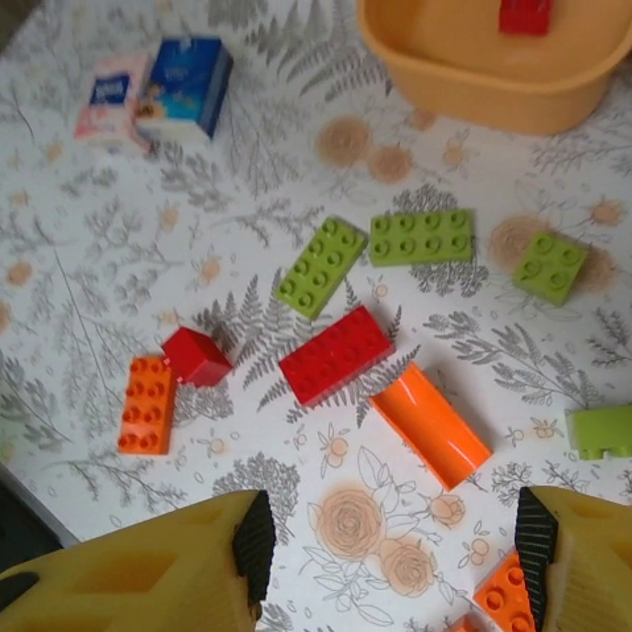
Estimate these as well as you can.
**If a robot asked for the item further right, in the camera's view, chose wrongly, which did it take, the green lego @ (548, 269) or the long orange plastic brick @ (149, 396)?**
The long orange plastic brick

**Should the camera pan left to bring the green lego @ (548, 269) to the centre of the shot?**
No

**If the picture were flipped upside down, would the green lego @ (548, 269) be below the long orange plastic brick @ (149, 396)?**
Yes

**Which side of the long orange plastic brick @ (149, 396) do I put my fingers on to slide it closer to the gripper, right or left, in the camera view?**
Left

